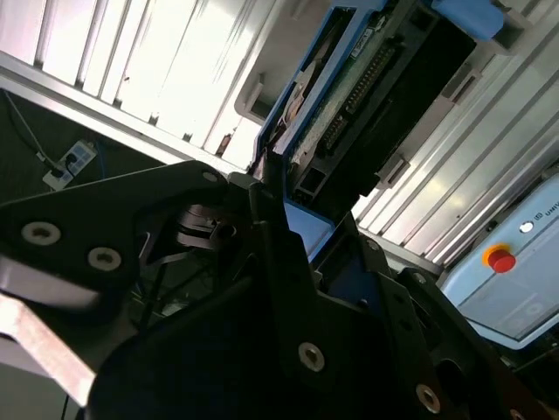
(1) Which would the camera see as farther away: the point at [262, 20] or the point at [196, 191]?
Solution: Given the point at [262, 20] and the point at [196, 191], the farther one from the lens is the point at [262, 20].
(2) How far is the point at [229, 52] located from the point at [440, 315]? Round it.
Solution: The straight-line distance between the point at [229, 52] and the point at [440, 315] is 32 cm.
(3) The point at [160, 237] or the point at [122, 97]: which one is farther away from the camera?
Solution: Depth comparison of the point at [160, 237] and the point at [122, 97]: the farther is the point at [122, 97].
(4) Find the depth of the point at [158, 48]. Round it.
Solution: The distance between the camera and the point at [158, 48] comes out to 34 cm.
(5) How far is the point at [229, 52] from where the picture was taken? Round it.
Solution: The scene depth at the point at [229, 52] is 35 cm.
